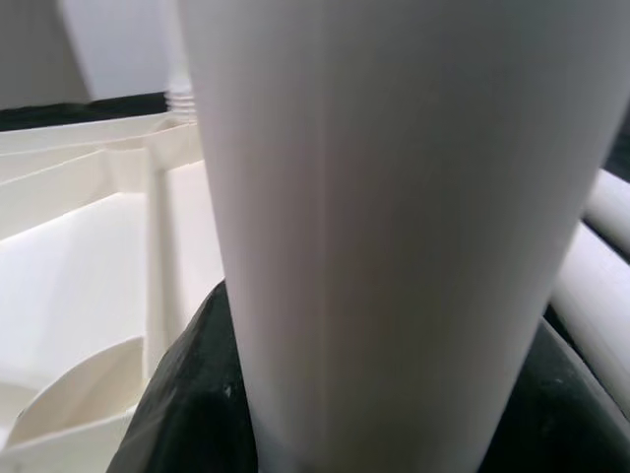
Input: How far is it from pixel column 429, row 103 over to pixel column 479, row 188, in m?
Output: They're about 0.012 m apart.
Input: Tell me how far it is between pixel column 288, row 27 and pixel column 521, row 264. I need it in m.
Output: About 0.044 m apart.
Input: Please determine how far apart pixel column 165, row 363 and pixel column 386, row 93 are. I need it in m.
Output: 0.051 m or so.
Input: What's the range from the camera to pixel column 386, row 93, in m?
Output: It's 0.045 m away.
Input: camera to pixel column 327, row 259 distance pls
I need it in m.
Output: 0.054 m, roughly.
